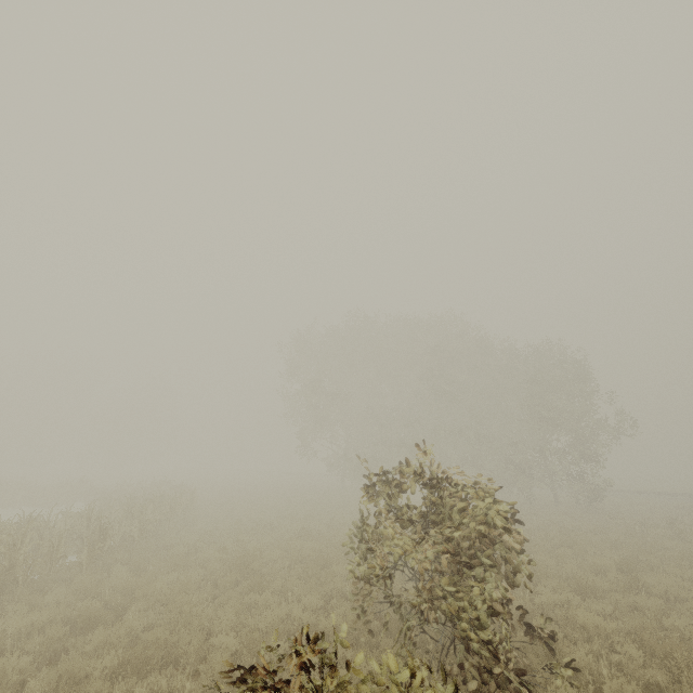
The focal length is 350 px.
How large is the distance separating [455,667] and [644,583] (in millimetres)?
9257

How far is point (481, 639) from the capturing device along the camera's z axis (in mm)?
4277

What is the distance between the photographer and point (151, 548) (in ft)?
41.7

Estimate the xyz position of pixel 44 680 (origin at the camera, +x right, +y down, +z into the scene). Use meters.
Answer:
(-4.76, 5.28, 5.47)

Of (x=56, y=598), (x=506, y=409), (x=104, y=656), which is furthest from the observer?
(x=506, y=409)

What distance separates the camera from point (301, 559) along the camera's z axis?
38.7 ft

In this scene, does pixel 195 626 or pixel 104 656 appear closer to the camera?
pixel 104 656

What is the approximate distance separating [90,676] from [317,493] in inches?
977

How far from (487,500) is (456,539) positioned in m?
0.80

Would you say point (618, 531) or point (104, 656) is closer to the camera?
point (104, 656)

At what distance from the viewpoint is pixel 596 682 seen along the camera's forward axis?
5809mm

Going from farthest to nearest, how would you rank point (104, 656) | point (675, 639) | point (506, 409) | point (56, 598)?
point (506, 409) → point (56, 598) → point (675, 639) → point (104, 656)

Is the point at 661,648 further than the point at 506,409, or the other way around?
the point at 506,409

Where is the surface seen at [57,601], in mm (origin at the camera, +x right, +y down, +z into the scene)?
(-7085, 6261, 8508)

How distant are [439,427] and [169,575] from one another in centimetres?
2001

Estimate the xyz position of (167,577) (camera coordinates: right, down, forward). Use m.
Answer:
(-5.10, 6.58, 9.86)
